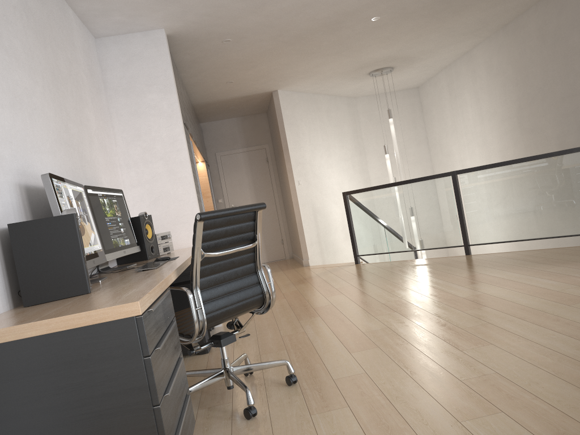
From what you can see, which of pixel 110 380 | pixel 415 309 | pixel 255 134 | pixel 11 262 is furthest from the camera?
pixel 255 134

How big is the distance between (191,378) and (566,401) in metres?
2.09

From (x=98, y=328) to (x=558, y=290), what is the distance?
326 cm

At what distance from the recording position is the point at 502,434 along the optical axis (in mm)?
1803

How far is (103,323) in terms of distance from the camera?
149 cm

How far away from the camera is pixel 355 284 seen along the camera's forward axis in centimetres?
537

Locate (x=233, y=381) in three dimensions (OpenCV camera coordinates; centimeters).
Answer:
(-28, 83, 253)

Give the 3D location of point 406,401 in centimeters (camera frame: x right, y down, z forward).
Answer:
(52, 82, 222)

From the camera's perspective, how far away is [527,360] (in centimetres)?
244

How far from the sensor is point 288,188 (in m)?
7.89

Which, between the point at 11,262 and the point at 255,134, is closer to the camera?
the point at 11,262

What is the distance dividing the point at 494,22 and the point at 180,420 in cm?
611

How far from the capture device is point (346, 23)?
5.20 metres

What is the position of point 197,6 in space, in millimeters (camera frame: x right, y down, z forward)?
(-761, -1734, 4129)

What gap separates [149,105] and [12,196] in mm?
2458

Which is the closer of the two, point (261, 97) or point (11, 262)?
point (11, 262)

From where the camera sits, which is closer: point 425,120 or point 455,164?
point 455,164

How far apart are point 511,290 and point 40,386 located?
11.2ft

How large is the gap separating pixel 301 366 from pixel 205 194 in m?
5.18

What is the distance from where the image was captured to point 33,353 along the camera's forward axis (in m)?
1.47

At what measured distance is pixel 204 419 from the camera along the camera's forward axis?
96.2 inches

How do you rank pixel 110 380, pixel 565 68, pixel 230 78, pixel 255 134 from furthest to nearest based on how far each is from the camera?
pixel 255 134 > pixel 230 78 > pixel 565 68 > pixel 110 380

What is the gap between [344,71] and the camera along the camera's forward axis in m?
7.20
